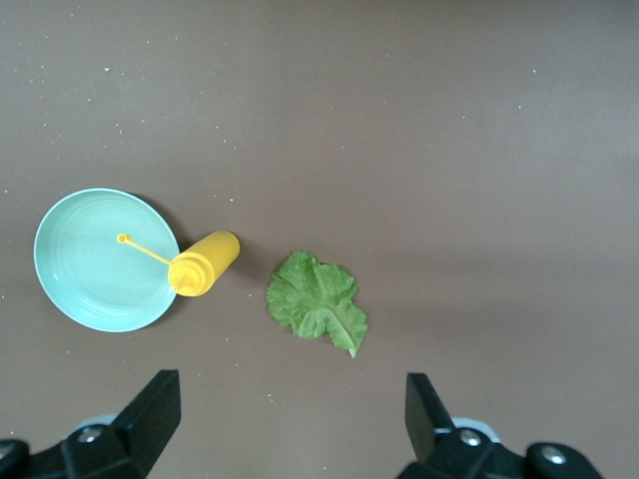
In an unaltered print of this photo, which half, right or left, should you tell a friend to check for the yellow squeeze bottle at (196, 268)?
=> left
An instruction says 'move ___ from the yellow squeeze bottle at (196, 268) to reach the lettuce leaf at (310, 293)' in the camera's view. Which word would make it wrong, right or left?
=> left
